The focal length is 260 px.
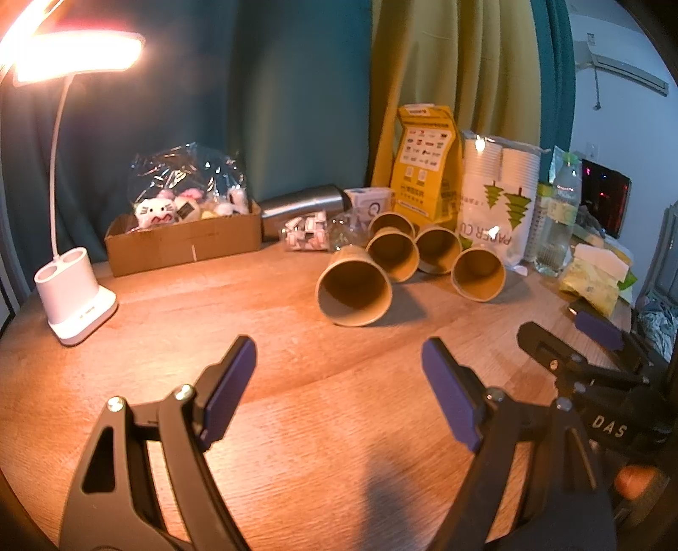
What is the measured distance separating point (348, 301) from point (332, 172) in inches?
11.90

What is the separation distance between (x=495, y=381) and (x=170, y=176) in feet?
1.658

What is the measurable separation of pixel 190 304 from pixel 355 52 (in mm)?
529

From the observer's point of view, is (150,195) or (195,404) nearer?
(195,404)

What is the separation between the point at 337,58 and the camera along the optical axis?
1.174ft

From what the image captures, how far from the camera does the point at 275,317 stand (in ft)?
0.875

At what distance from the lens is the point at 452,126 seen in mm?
367

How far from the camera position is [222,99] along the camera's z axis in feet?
1.176

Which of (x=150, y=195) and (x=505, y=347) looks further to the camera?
(x=150, y=195)

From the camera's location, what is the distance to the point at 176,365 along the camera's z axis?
0.620 feet

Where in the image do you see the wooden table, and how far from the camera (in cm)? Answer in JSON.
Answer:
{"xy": [263, 382], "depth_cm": 19.1}

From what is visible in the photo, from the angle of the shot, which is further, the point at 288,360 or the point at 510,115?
the point at 510,115

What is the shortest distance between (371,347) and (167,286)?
0.886ft

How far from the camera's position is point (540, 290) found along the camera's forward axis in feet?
1.096

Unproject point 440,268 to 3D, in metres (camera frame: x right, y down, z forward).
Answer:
(0.159, -0.011, 0.374)

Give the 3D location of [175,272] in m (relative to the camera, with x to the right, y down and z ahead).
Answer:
(-0.235, -0.004, 0.329)

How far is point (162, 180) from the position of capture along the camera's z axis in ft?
1.069

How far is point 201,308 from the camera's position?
0.266 metres

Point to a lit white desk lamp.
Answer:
[74, 297]
